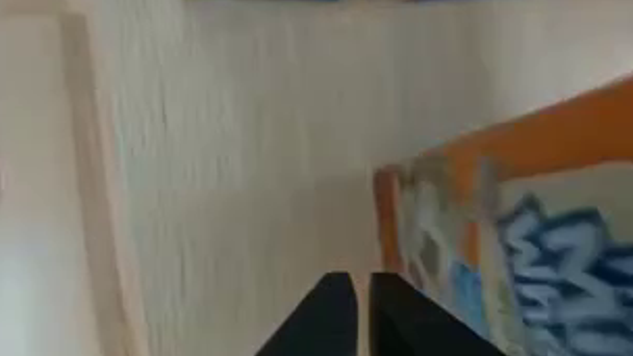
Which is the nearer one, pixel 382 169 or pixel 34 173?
pixel 382 169

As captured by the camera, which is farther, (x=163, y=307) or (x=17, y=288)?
(x=17, y=288)

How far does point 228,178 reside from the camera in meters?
0.168

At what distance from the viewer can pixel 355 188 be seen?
17.5cm

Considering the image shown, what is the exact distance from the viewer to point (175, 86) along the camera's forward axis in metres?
0.167

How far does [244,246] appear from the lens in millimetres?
166

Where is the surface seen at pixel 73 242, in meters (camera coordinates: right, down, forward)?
(-0.106, 0.028, 0.295)

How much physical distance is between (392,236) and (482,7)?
0.072m

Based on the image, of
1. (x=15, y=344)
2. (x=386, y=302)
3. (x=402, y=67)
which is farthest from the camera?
(x=15, y=344)

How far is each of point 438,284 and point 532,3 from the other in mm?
96

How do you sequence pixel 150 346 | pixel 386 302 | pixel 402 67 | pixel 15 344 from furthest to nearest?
1. pixel 15 344
2. pixel 402 67
3. pixel 150 346
4. pixel 386 302

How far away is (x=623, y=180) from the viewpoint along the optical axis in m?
0.086

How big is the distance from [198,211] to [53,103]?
0.548ft

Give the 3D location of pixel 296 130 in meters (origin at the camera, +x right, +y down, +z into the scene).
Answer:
(-0.005, -0.012, 0.173)

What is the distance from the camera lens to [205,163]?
16.7 cm

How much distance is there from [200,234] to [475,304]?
69 millimetres

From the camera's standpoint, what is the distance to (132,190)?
162 millimetres

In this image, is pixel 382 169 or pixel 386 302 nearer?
pixel 386 302

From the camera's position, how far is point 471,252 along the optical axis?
12.8 cm

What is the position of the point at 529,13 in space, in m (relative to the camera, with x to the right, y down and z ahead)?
(0.061, -0.047, 0.195)

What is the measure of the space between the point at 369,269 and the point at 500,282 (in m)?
0.059

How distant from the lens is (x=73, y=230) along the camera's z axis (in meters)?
0.295
